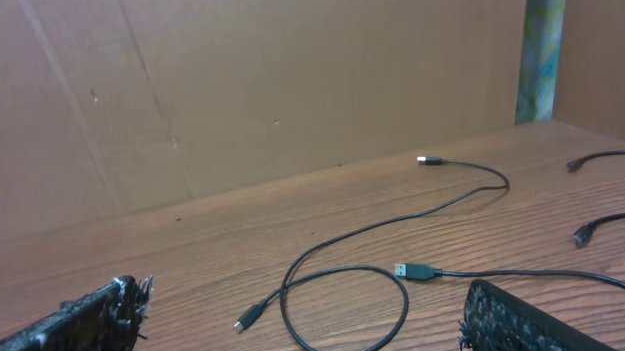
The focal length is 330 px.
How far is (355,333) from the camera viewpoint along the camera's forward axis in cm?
29.5

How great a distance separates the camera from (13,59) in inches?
20.27

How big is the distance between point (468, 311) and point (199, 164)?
1.920 feet

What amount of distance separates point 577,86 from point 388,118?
0.337m

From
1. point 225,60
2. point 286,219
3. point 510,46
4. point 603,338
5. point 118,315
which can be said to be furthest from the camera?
point 510,46

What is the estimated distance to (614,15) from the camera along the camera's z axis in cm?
49.9

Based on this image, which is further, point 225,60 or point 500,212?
point 225,60

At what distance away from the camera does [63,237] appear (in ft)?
1.929

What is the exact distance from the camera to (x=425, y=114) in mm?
630

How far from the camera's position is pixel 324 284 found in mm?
357

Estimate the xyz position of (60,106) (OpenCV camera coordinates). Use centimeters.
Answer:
(-43.3, -11.9, 54.8)

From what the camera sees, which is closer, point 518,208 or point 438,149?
point 518,208

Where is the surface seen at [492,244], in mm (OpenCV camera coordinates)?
(202, 78, 364)

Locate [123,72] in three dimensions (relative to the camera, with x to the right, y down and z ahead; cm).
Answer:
(-31.9, -17.4, 54.0)

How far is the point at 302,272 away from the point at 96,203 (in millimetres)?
474

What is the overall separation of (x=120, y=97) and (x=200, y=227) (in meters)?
0.267

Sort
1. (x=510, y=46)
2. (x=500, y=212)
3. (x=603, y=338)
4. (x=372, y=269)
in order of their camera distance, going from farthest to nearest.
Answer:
(x=510, y=46) → (x=500, y=212) → (x=372, y=269) → (x=603, y=338)

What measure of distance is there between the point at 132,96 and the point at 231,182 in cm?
22.9

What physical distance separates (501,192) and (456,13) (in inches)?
12.91

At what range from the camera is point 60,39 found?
512mm

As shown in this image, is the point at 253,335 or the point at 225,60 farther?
the point at 225,60

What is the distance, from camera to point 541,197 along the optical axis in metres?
0.422

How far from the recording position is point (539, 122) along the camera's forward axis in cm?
64.6
